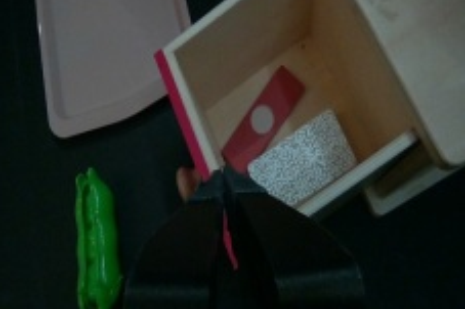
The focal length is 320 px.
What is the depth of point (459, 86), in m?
0.152
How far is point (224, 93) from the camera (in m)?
0.276
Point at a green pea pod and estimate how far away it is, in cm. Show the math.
Pixel: (93, 242)
Edges: (77, 249), (118, 248)
Span in the image = sqrt((118 - 77)^2 + (249 - 248)^2) = 41 px
Real span ≈ 3.0 cm
Depth = focal length * real span / span in the image = 320 * 3.0 / 41 = 23.4 cm
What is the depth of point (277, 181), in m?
0.240
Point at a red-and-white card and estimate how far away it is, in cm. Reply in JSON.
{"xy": [269, 111], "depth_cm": 26.6}
